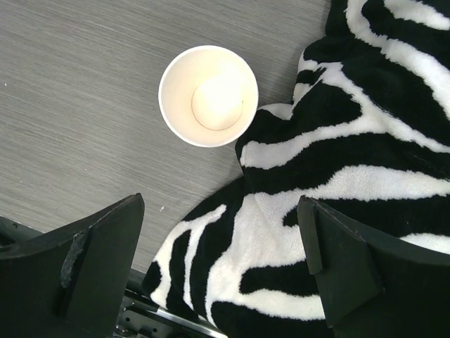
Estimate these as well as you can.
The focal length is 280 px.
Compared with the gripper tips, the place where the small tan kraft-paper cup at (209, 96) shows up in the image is higher.
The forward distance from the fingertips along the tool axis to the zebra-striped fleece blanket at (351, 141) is 2.4 in.
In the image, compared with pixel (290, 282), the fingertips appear higher.
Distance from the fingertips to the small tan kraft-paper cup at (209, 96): 8.2 in.
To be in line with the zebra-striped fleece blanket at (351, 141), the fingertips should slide 3.7 in right.
